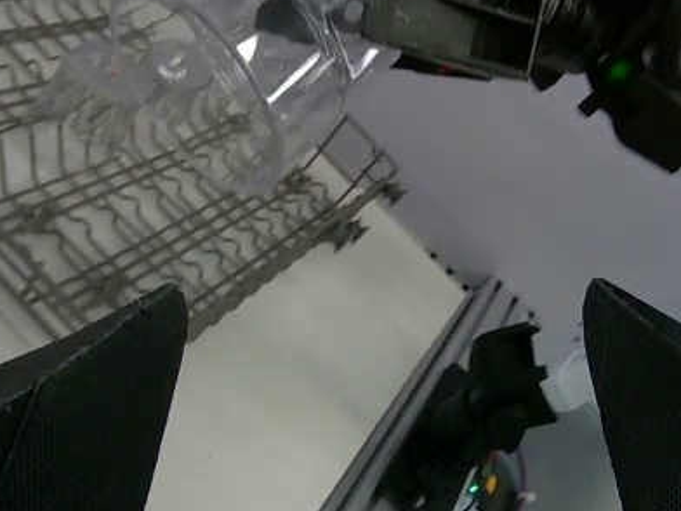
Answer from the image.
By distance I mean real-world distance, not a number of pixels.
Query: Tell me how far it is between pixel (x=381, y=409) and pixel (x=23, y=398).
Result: 586 mm.
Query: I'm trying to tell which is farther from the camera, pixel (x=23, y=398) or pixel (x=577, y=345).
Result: Pixel (x=577, y=345).
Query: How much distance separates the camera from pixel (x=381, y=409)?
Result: 656 mm.
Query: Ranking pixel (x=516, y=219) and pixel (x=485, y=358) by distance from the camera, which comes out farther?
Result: Pixel (x=516, y=219).
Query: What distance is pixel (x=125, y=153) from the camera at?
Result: 661 mm.
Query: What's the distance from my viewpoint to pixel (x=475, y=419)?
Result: 589 mm.
